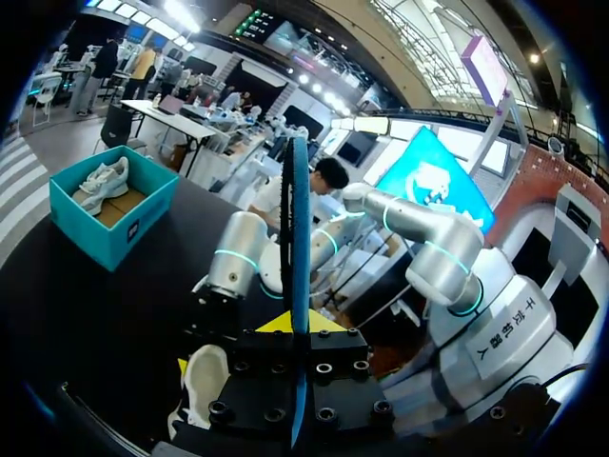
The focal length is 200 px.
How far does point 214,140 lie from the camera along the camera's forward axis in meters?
2.093

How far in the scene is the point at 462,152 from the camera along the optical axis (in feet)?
7.126

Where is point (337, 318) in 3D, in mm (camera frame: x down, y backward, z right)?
(904, -1986, 367)

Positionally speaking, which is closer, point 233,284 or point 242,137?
point 233,284

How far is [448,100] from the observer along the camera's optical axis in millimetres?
3403

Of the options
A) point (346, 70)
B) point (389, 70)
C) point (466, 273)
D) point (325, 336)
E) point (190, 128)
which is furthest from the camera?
point (346, 70)

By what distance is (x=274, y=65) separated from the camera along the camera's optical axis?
184.40 inches

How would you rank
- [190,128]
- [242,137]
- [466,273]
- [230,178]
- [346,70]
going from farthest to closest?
1. [346,70]
2. [242,137]
3. [230,178]
4. [190,128]
5. [466,273]

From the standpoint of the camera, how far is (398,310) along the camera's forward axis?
1.813m

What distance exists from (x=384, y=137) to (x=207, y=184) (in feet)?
15.159

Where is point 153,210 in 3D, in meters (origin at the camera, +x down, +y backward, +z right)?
(-0.067, -0.480, -0.446)

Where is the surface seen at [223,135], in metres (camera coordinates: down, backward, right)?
(-1.190, -2.118, -0.972)

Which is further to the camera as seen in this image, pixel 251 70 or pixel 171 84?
pixel 251 70

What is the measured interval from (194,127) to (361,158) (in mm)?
4585

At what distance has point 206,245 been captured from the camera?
634mm

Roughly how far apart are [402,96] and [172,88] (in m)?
6.504

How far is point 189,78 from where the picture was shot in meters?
3.652

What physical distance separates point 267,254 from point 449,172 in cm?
138.2

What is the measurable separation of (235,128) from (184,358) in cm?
404.4

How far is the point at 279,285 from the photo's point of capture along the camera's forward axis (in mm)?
430

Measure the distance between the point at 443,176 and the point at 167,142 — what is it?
3.365 m

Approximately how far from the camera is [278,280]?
0.429 m

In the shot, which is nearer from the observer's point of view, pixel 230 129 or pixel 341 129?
pixel 230 129
